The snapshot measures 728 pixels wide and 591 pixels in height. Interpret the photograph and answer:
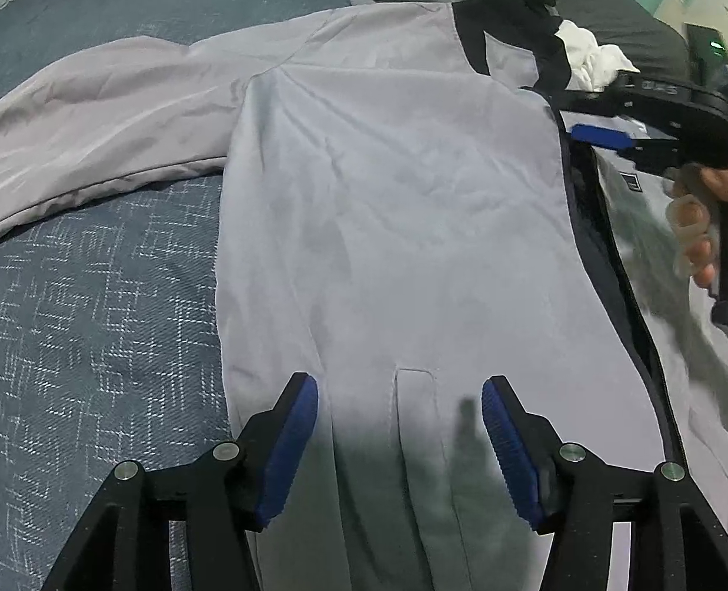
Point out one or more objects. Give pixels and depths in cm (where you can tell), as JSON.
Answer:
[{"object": "blue bedspread", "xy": [44, 352]}, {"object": "grey jacket", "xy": [397, 178], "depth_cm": 19.4}, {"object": "pocket welt", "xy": [415, 383], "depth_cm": 14.4}]

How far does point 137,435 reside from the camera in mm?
110

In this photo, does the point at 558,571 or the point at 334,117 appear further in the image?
the point at 334,117

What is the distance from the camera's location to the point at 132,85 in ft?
0.524

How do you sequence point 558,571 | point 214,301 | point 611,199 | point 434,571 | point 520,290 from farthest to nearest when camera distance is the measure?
point 611,199, point 520,290, point 214,301, point 434,571, point 558,571

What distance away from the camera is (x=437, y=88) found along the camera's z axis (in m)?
0.224

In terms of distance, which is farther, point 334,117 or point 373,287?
point 334,117

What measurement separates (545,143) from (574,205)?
55 mm

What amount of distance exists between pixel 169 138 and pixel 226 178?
0.120 feet

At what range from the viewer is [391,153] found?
200mm

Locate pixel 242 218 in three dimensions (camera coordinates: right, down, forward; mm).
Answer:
(-53, -33, 150)

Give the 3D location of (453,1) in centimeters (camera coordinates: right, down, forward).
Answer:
(9.6, -34.5, 31.6)

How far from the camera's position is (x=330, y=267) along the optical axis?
0.159 meters

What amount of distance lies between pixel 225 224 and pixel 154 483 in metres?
0.110

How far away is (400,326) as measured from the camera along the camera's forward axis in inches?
6.14

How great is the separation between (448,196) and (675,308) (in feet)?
0.674

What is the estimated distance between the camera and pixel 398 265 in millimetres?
169

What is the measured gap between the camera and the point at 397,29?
0.278 meters
